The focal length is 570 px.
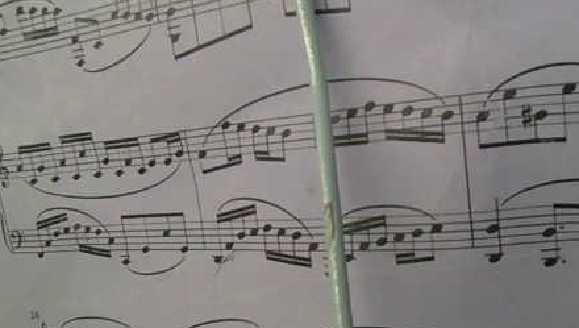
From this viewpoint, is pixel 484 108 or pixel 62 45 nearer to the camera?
pixel 484 108

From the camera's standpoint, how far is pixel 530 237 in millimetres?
85

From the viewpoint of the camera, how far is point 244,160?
0.11 metres

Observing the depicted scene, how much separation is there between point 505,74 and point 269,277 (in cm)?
5.7

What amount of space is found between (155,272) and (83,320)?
0.03m

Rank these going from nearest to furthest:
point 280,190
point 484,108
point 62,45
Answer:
point 484,108
point 280,190
point 62,45

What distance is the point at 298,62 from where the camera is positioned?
99 millimetres

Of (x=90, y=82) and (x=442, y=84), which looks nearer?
(x=442, y=84)

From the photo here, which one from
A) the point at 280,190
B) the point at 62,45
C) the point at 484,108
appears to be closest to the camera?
the point at 484,108

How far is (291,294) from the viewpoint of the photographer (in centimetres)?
10.7

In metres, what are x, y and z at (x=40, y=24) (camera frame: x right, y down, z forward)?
(-0.054, -0.030, 0.128)

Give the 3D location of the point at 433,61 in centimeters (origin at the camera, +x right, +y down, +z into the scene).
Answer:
(2.3, -1.6, 8.8)

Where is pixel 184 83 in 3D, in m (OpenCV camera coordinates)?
(-0.020, -0.016, 0.113)

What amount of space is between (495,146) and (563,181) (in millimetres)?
11

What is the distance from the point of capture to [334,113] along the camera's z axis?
0.10m

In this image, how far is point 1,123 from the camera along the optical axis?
140 mm

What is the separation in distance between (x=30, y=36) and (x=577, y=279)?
0.12 meters

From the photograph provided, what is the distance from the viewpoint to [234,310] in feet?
0.38

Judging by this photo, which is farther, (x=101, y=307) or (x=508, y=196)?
(x=101, y=307)

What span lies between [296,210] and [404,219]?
0.068ft

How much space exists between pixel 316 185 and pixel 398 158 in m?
0.02

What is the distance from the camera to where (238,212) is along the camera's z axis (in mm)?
111

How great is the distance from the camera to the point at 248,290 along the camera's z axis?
0.11 m
